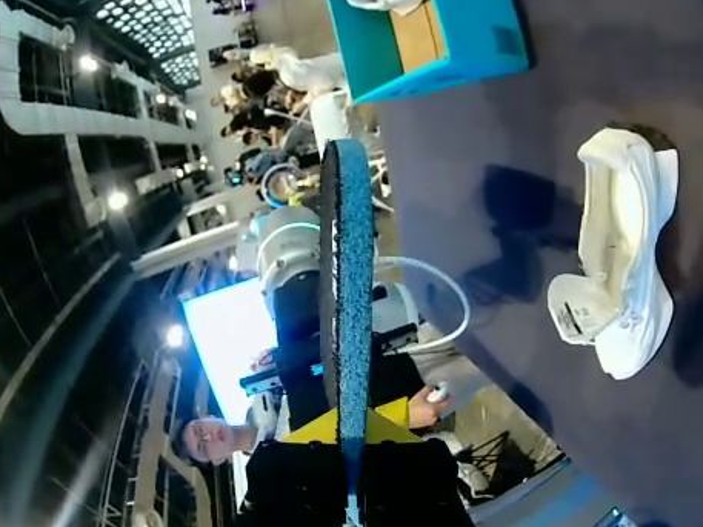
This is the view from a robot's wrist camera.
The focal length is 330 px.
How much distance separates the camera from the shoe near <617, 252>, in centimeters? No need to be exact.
Roughly 26 cm

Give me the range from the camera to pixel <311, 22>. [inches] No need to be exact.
Roughly 124 in

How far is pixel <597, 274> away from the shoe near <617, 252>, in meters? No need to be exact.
Roughly 0.04 m

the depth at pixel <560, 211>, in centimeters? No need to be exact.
Roughly 38 cm

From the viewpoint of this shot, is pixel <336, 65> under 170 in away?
Yes

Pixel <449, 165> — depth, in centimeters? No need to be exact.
Roughly 63 cm

